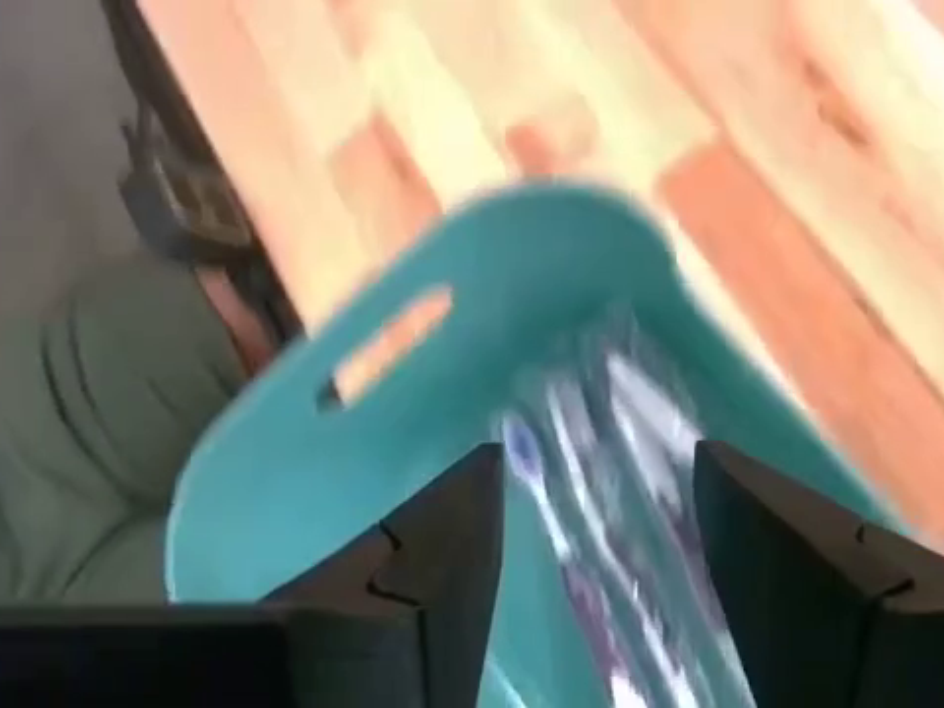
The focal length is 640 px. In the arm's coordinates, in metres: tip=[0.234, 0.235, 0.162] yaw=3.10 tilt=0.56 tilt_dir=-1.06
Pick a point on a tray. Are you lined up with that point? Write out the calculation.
Tray: at (282, 443)
Spot straight below the gripper: (700, 438)
Error right in the picture: about -0.129 m
Error up in the picture: about 0.000 m
Picture right, in the arm's axes = (cos(yaw), sin(yaw)) = (cos(3.10), sin(3.10)) = (-0.999, 0.042)
Picture up, in the arm's axes = (-sin(yaw), cos(yaw)) = (-0.042, -0.999)
Move = error right * picture right + error up * picture up = -0.129 * (-0.999, 0.042) + 0.000 * (-0.042, -0.999) = (0.129, -0.005) m
New position = tip + move = (0.234, 0.235) + (0.129, -0.005) = (0.363, 0.230) m
Distance to move = sqrt(0.129^2 + (-0.005)^2) = 0.129 m
Lined up (within 0.02 m)? 0.129 >= 0.02, so no
